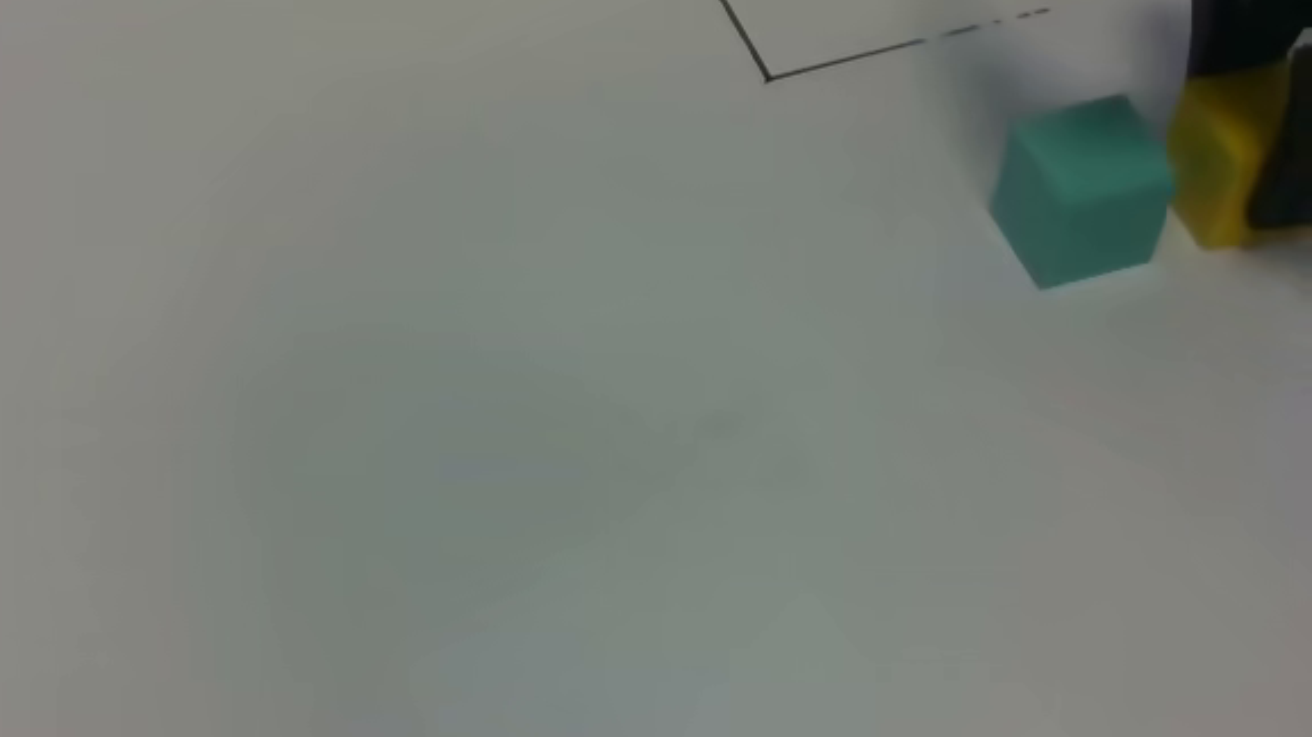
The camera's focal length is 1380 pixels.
Prompt: How wide must the gripper open to fit around the teal cube?
Response: 5.7cm

Prompt: How far is the yellow block from me, looking through this camera?
Response: 44.4cm

Prompt: Guess how far the teal cube is from the lens.
Response: 44.4cm

